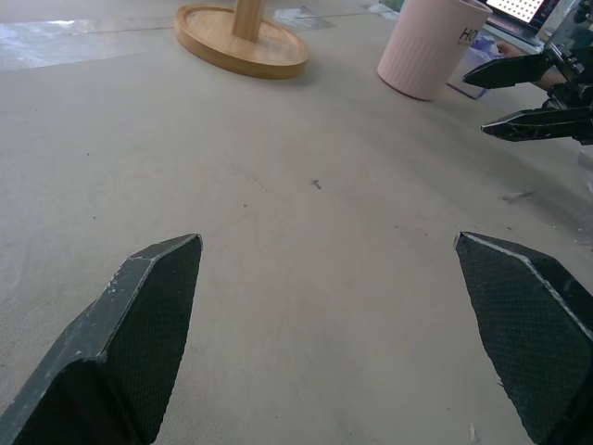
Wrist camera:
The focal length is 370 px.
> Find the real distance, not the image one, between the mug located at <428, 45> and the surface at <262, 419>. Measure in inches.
14.5
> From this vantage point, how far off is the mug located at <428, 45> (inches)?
14.2
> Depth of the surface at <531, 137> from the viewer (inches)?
12.0
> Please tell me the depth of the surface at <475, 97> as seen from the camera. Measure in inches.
18.1
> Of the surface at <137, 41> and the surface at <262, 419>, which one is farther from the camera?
surface at <137, 41>
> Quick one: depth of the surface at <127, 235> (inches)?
6.4
